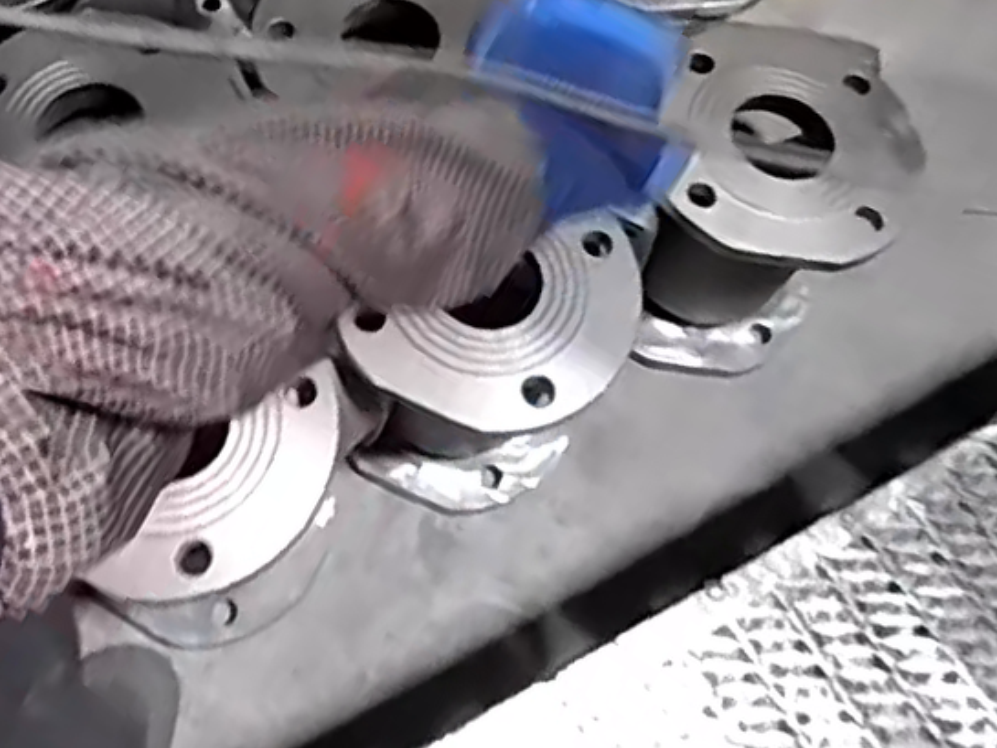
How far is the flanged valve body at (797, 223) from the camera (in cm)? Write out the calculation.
Endpoints: (797, 28), (728, 378)
Actual size ≈ 25.8 cm
Size in pixels = √((797 − 728)² + (378 − 28)²) = 357 px
Focal length ≈ 1040 px
Distance from the camera = focal length × actual size ÷ size in pixels = 1040 × 25.8 ÷ 357 = 75.2 cm
